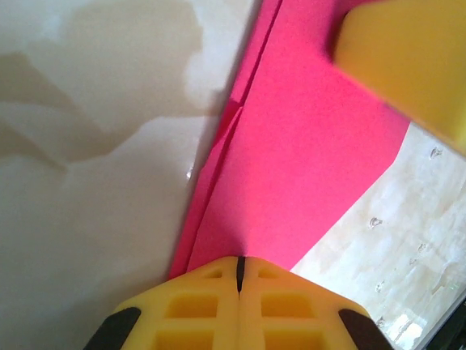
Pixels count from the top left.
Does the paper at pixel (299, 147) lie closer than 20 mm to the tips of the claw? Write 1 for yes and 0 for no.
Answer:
0
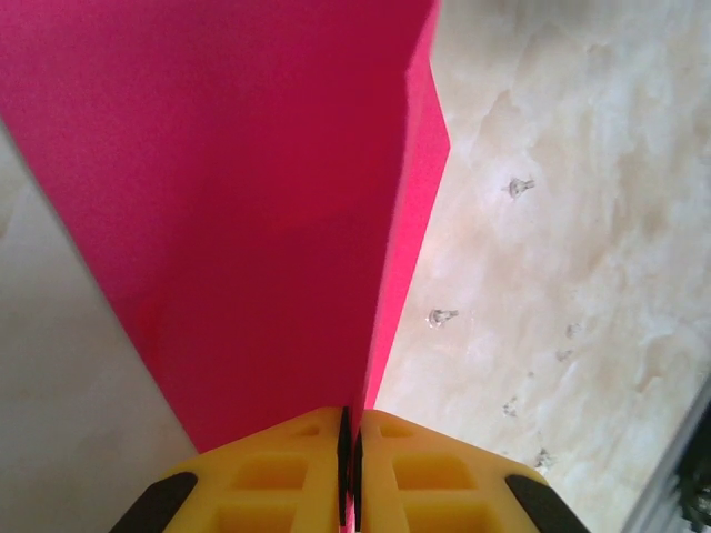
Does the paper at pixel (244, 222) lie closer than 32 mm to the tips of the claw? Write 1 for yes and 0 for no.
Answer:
0
